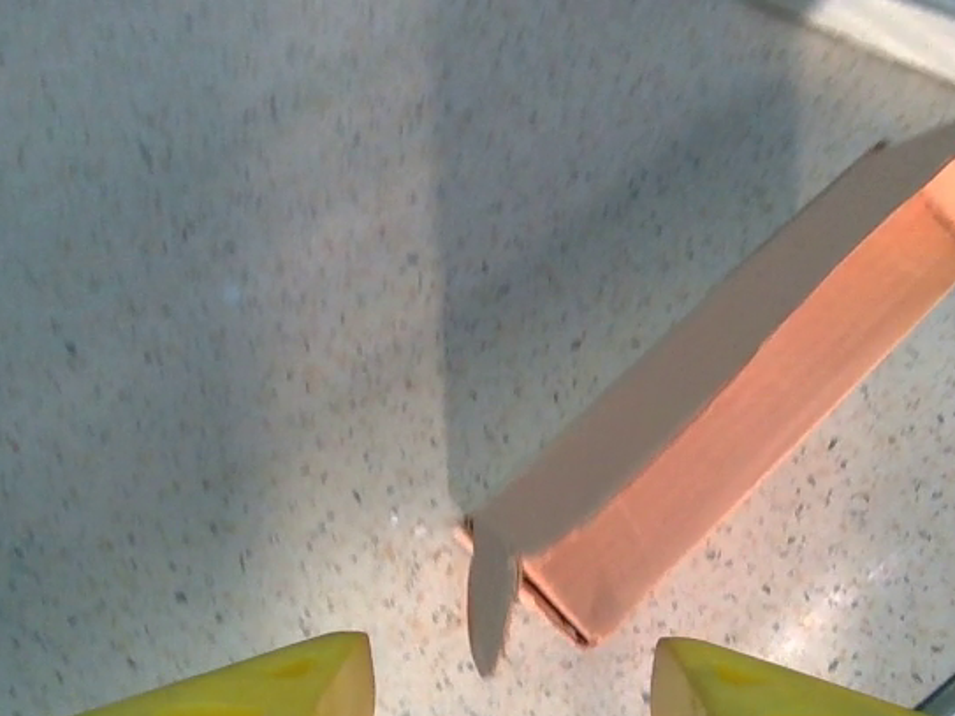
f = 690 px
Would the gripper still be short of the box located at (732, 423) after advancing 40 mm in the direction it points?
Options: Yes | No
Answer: Yes
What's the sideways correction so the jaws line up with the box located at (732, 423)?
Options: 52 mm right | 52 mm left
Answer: 52 mm right
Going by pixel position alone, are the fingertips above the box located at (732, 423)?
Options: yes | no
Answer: no
